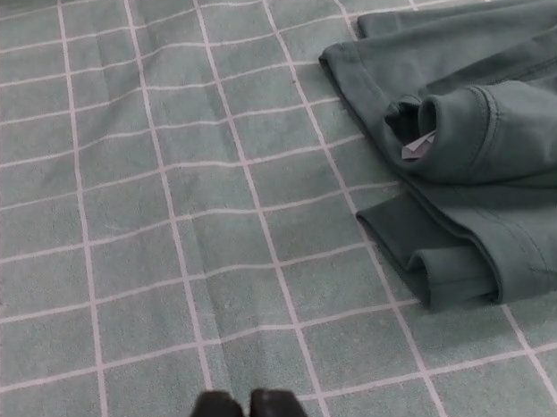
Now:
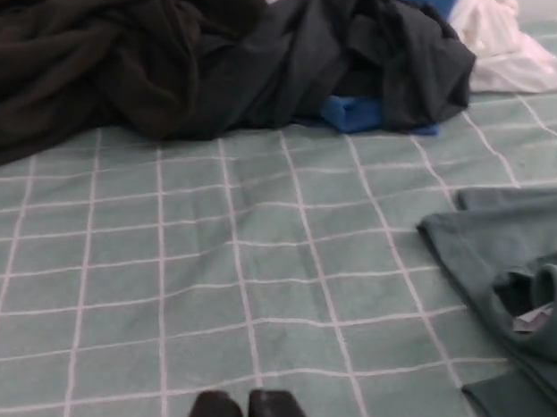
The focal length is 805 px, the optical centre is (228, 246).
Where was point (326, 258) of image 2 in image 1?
[233, 97]
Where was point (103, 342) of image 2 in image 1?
[22, 199]
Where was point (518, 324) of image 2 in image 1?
[405, 152]
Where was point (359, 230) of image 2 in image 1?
[264, 66]
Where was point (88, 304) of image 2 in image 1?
[3, 163]
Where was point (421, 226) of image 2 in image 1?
[323, 58]
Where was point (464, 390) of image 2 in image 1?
[358, 216]
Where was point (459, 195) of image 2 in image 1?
[359, 23]
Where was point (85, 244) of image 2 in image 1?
out of view
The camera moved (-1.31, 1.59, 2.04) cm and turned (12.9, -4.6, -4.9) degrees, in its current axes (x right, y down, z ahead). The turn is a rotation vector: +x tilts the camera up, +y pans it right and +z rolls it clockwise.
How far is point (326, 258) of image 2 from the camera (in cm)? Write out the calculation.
Match in image 1: (233, 97)
Lens distortion: small
Without the rotation = (233, 97) rotated by (-12.9, 4.6, 4.9) degrees = (302, 283)
Shift in y = 283 - 258 = 25 px
Pixels from centre = 283 - 246 = 37 px
Depth = (focal length * move down - pixels from centre * move ahead) / shift = (805 * 1.59 - 37 * 2.04) / 25 = (1279.95 - 75.48) / 25 = 1204.47 / 25 = 48.2 cm
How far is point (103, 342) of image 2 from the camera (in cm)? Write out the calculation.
Match in image 1: (22, 199)
Lens distortion: small
Without the rotation = (22, 199) rotated by (-12.9, 4.6, 4.9) degrees = (85, 366)
Shift in y = 366 - 342 = 24 px
Pixels from centre = 366 - 246 = 120 px
Depth = (focal length * move down - pixels from centre * move ahead) / shift = (805 * 1.59 - 120 * 2.04) / 24 = (1279.95 - 244.8) / 24 = 1035.15 / 24 = 43.1 cm
